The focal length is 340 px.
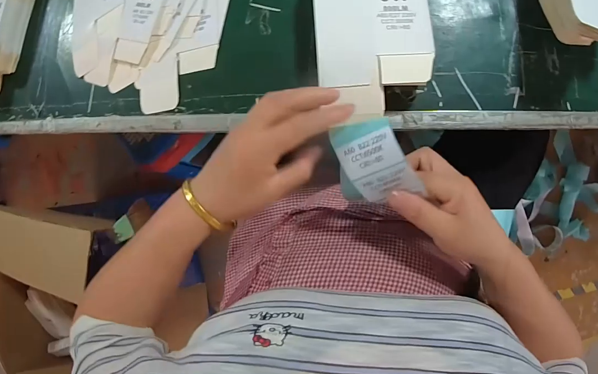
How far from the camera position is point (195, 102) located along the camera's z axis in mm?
398

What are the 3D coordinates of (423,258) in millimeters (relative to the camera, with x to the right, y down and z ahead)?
(124, 76, 325)

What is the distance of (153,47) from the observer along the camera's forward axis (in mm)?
394

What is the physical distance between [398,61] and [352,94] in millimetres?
59

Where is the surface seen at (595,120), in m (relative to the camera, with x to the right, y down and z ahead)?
(0.404, -0.071, 0.328)

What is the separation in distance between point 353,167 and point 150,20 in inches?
13.20

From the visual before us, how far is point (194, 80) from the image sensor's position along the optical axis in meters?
0.399

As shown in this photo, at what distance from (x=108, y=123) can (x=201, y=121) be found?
0.147 meters

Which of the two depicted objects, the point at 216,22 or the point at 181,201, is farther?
the point at 216,22

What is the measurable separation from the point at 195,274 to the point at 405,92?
3.343 feet

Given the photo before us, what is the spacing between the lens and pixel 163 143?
688 millimetres

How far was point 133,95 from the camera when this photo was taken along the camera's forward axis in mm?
409

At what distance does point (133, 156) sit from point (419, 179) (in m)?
0.628

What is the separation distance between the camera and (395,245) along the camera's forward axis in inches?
13.33

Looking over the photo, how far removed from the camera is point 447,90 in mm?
358

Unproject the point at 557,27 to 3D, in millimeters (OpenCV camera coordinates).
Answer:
(322, -185, 298)

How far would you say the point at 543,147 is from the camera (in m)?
0.468

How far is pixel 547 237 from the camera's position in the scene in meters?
1.011

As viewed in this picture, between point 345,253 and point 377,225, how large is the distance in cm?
4.9
